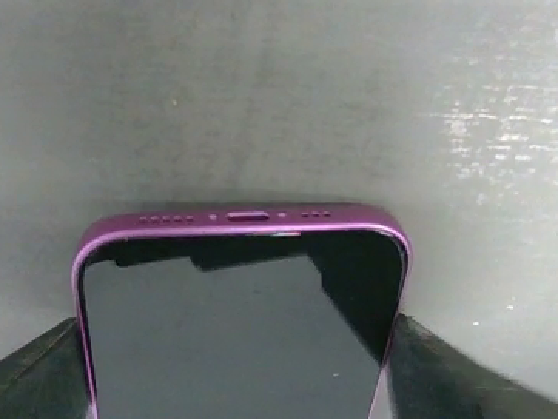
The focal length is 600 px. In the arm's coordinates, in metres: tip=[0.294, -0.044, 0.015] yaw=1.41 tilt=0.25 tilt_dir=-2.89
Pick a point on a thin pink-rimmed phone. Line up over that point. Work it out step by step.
Thin pink-rimmed phone: at (235, 324)
Spot straight below the gripper: (238, 334)
Offset right in the image ≈ 0.001 m
Offset up in the image ≈ 0.008 m
Image right, in the arm's axes = (cos(yaw), sin(yaw)) = (cos(1.41), sin(1.41)) = (0.160, 0.987)
Image up, in the arm's axes = (-sin(yaw), cos(yaw)) = (-0.987, 0.160)
Move = offset right × image right + offset up × image up = 0.001 × (0.160, 0.987) + 0.008 × (-0.987, 0.160) = (-0.008, 0.002) m
New position = tip + move = (0.294, -0.044) + (-0.008, 0.002) = (0.286, -0.042) m
Length of the move = √((-0.008)² + 0.002²) = 0.008 m
Lined up to begin with (within 0.02 m)? 0.008 < 0.02, so yes
